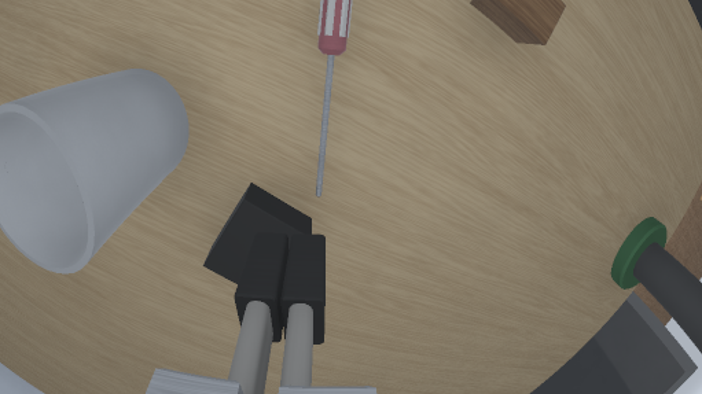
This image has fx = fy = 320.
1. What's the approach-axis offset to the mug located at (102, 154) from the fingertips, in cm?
The mug located at (102, 154): 1.3 cm.
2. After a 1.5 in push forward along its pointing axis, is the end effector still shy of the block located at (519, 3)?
Yes.
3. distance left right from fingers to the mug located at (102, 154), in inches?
2.8 in to the left, roughly.
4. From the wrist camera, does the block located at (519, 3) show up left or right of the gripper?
My answer: right.
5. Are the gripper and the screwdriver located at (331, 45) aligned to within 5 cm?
No.
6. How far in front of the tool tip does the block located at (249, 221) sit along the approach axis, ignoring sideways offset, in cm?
Looks like 7.5 cm.
